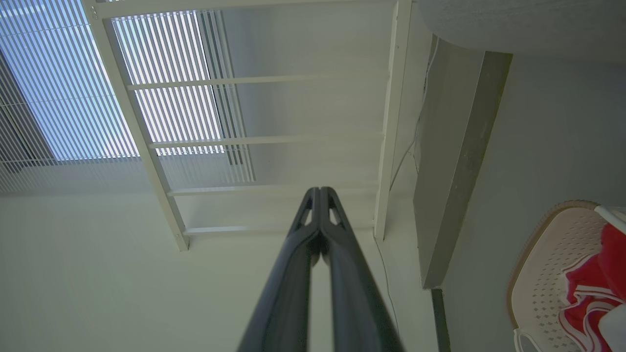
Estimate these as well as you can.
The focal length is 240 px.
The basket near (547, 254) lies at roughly 38.2 centimeters from the camera.
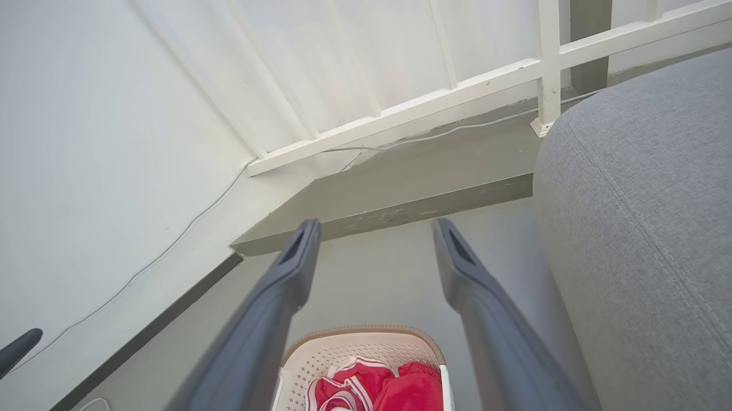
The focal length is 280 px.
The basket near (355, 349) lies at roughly 47.5 centimeters from the camera.
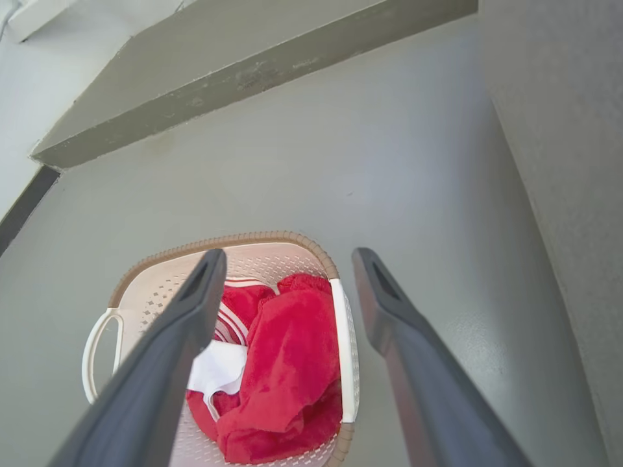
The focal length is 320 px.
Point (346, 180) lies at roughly 45.9 centimeters from the camera.
